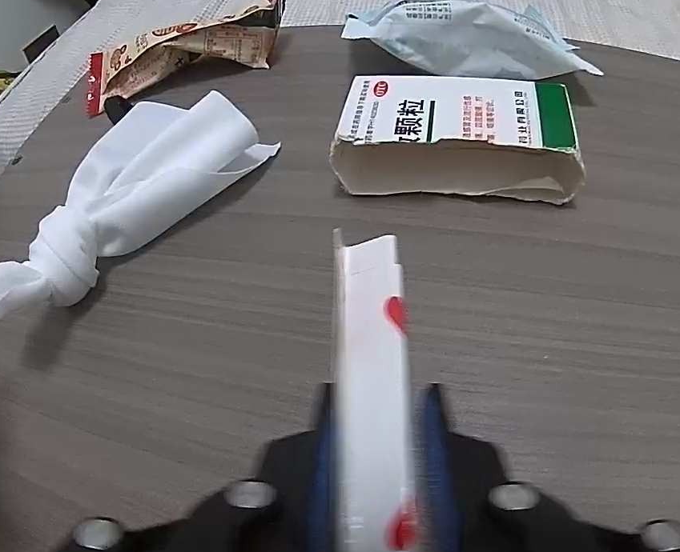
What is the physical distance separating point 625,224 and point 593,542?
125 millimetres

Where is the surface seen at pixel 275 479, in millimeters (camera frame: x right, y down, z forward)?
(-12, 37, 85)

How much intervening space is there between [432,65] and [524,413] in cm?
15.1

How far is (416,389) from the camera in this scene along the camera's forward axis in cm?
13.2

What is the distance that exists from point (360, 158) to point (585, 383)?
10.1 centimetres

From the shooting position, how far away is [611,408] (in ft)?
0.387

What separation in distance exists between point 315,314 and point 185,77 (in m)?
0.181

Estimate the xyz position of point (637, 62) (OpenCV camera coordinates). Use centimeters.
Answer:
(15.6, -11.7, 21.1)

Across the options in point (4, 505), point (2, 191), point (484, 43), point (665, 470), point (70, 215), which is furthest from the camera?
point (2, 191)

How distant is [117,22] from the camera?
589mm

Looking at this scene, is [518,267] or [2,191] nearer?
[518,267]

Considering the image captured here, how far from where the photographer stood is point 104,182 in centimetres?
16.8

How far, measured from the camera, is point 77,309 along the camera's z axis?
0.169 m

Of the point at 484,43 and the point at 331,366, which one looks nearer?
the point at 331,366

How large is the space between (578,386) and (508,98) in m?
0.099

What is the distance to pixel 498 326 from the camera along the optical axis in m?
0.139

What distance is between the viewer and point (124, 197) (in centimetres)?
16.9

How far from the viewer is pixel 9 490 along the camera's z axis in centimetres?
12.9

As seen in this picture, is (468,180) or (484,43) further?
(484,43)

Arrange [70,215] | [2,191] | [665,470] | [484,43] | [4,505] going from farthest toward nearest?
[2,191] > [484,43] > [70,215] > [4,505] > [665,470]

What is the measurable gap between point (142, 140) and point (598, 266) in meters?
0.177

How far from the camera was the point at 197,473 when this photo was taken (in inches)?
5.00

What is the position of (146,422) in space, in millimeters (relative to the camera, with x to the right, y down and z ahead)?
(-60, 44, 138)
